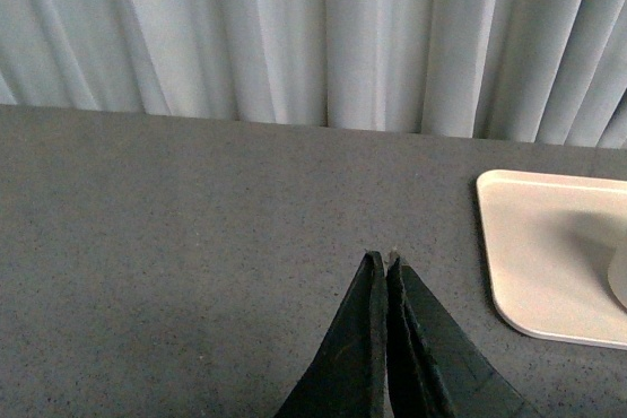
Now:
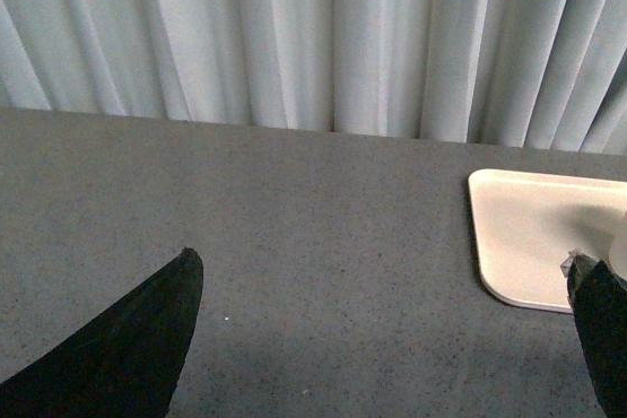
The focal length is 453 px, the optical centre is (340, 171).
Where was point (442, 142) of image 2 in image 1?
[446, 138]
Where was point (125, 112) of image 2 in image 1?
[98, 106]
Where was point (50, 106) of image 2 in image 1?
[15, 100]
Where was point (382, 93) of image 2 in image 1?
[379, 84]
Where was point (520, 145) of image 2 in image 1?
[531, 140]
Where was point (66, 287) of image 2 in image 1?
[16, 319]
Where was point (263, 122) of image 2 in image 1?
[250, 116]
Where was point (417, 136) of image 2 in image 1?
[418, 128]
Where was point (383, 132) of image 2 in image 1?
[381, 126]
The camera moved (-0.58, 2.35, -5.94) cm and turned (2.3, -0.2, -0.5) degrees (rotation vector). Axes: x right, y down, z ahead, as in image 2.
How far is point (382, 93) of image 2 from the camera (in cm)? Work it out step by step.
Same point in image 1: (379, 84)
Lens distortion: small
Corrected for the turn = (379, 84) rotated by (-2.3, 0.2, 0.5) degrees = (381, 103)
Disparity in y = 103 − 93 = 10 px
Pixels from centre = 103 − 171 = -68 px
Depth = (focal length × move down − pixels from centre × move ahead) / disparity = (453 × 2.35 − (-68) × (-5.94)) / 10 = (1064.55 − 403.92) / 10 = 660.63 / 10 = 66.1 cm
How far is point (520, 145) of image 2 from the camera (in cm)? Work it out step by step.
Same point in image 1: (531, 140)
Lens distortion: small
Corrected for the turn = (531, 140) rotated by (-2.3, 0.2, 0.5) degrees = (533, 160)
Disparity in y = 160 − 145 = 15 px
Pixels from centre = 160 − 171 = -11 px
Depth = (focal length × move down − pixels from centre × move ahead) / disparity = (453 × 2.35 − (-11) × (-5.94)) / 15 = (1064.55 − 65.34) / 15 = 999.21 / 15 = 66.6 cm
